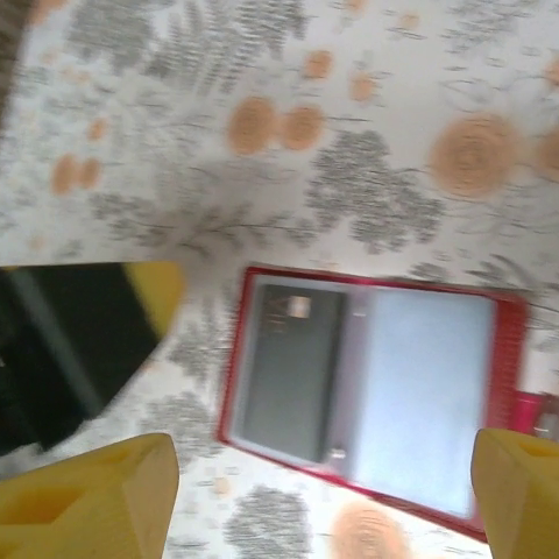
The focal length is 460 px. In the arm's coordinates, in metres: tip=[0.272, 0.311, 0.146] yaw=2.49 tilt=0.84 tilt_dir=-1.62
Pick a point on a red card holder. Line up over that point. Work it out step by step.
Red card holder: pixel (510, 408)
Spot straight below the gripper: (479, 411)
Offset right in the image ≈ 0.012 m
Offset up in the image ≈ 0.002 m
Image right, in the arm's axes = (cos(yaw), sin(yaw)) = (cos(2.49), sin(2.49)) = (-0.795, 0.606)
Image up, in the arm's axes = (-sin(yaw), cos(yaw)) = (-0.606, -0.795)
Move = offset right × image right + offset up × image up = 0.012 × (-0.795, 0.606) + 0.002 × (-0.606, -0.795) = (-0.011, 0.006) m
New position = tip + move = (0.272, 0.311) + (-0.011, 0.006) = (0.261, 0.317) m
Distance to move = √((-0.011)² + 0.006²) = 0.013 m
Lined up before the move (within 0.02 m)? 0.013 < 0.02, so yes
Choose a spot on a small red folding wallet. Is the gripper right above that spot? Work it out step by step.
Small red folding wallet: pixel (366, 381)
Spot straight below the gripper: (479, 411)
Offset right in the image ≈ -0.055 m
Offset up in the image ≈ 0.014 m
Image right, in the arm's axes = (cos(yaw), sin(yaw)) = (cos(2.49), sin(2.49)) = (-0.795, 0.606)
Image up, in the arm's axes = (-sin(yaw), cos(yaw)) = (-0.606, -0.795)
Move = offset right × image right + offset up × image up = -0.055 × (-0.795, 0.606) + 0.014 × (-0.606, -0.795) = (0.035, -0.044) m
New position = tip + move = (0.272, 0.311) + (0.035, -0.044) = (0.307, 0.267) m
Distance to move = √(0.035² + (-0.044)²) = 0.056 m
Lined up (within 0.02 m)? 0.056 ≥ 0.02, so no
